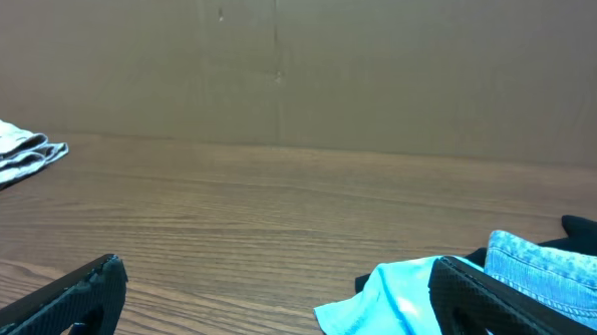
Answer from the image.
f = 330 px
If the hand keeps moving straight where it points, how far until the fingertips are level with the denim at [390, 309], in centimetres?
12.7 centimetres
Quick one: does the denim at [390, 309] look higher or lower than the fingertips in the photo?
Lower
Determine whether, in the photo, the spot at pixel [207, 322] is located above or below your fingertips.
Below
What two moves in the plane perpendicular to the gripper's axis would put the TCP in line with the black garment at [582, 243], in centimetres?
Right by 34.3 centimetres and down by 17.2 centimetres
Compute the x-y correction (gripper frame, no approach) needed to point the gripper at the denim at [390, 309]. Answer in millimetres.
Right by 97 millimetres and down by 168 millimetres
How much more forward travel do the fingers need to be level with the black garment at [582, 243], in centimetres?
22.0 centimetres
